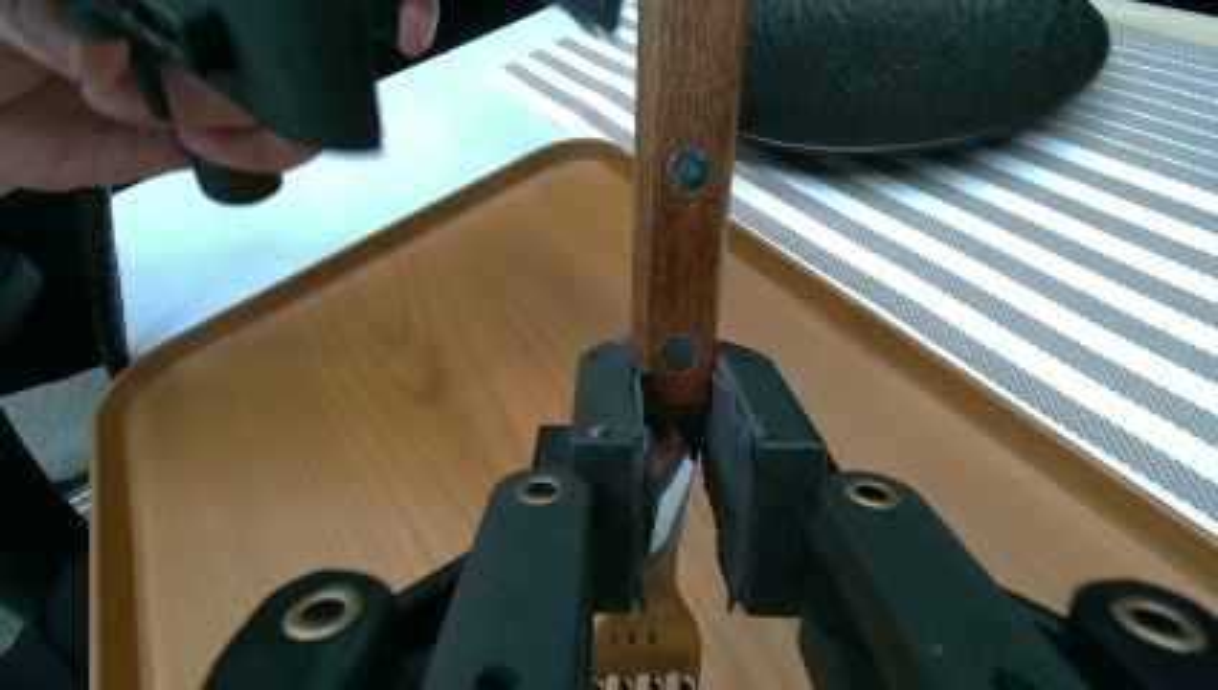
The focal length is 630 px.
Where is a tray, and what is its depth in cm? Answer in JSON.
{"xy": [311, 435], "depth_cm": 24.5}
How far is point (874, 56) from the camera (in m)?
0.34
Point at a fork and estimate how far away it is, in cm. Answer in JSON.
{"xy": [647, 639], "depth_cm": 9.9}
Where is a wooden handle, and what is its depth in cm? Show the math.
Position in the image: (665, 245)
Edges: (635, 201), (727, 205)
Span in pixels = √((727 − 635)² + (205 − 201)²) = 92 px
Physical span ≈ 1.2 cm
Distance = focal length × physical span ÷ span in pixels = 630 × 1.2 ÷ 92 = 8.2 cm
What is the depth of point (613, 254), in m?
0.28
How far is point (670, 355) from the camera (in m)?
0.09
